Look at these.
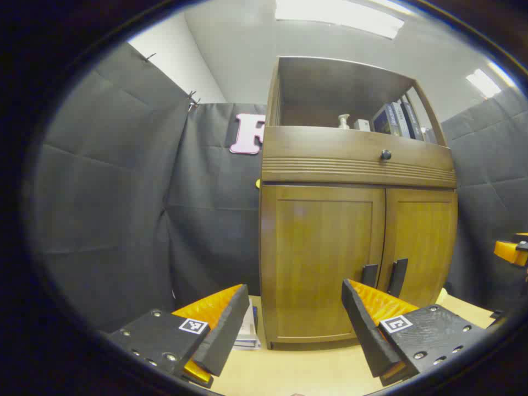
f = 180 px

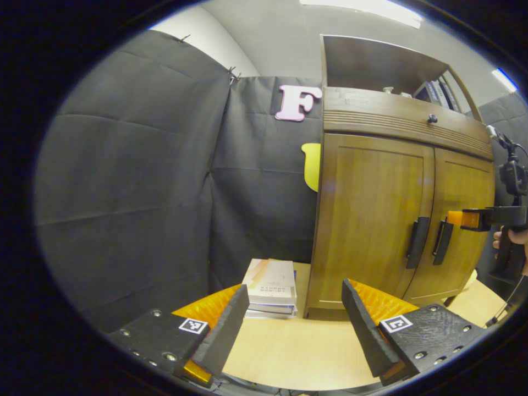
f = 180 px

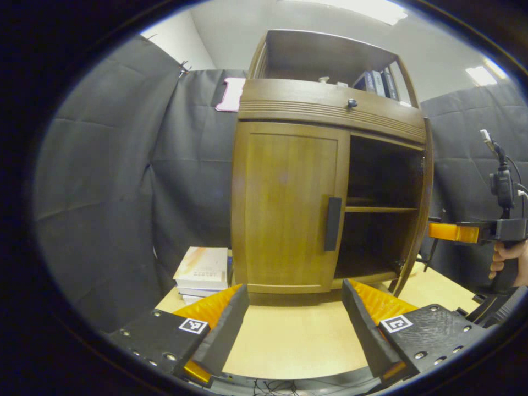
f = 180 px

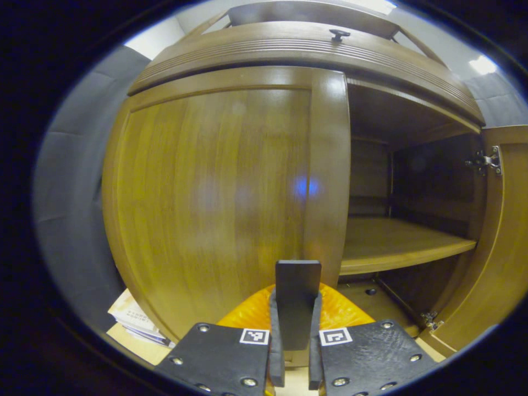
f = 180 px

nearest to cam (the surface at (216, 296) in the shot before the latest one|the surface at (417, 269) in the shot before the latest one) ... The surface at (216, 296) in the shot before the latest one
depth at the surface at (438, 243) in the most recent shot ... 6.9 inches
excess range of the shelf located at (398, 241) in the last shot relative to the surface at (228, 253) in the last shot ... 2.9 inches
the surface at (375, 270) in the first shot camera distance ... 11.1 inches
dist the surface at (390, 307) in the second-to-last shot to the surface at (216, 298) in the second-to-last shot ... 4.7 inches
